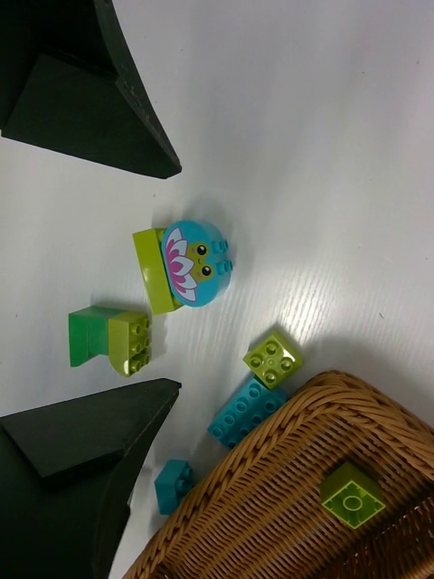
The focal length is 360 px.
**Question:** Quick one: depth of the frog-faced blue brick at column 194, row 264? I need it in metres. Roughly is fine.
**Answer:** Approximately 0.25m.

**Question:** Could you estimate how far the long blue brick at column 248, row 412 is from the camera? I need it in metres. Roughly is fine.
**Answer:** That's 0.28m.

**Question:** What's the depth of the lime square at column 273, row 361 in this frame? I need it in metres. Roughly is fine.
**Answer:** The camera is 0.26m from the lime square at column 273, row 361.

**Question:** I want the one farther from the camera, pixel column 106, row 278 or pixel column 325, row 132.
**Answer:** I think pixel column 106, row 278.

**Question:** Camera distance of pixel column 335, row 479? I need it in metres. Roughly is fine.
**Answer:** About 0.26m from the camera.

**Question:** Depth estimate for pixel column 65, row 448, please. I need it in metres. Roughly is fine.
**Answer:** It's roughly 0.09m from the lens.

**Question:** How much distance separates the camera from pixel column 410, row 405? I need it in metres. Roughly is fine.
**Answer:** Pixel column 410, row 405 sits about 0.26m away.

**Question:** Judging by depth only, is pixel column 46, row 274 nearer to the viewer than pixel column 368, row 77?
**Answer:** No.

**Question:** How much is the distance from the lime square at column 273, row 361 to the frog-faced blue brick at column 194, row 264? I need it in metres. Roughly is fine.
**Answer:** About 0.09m.

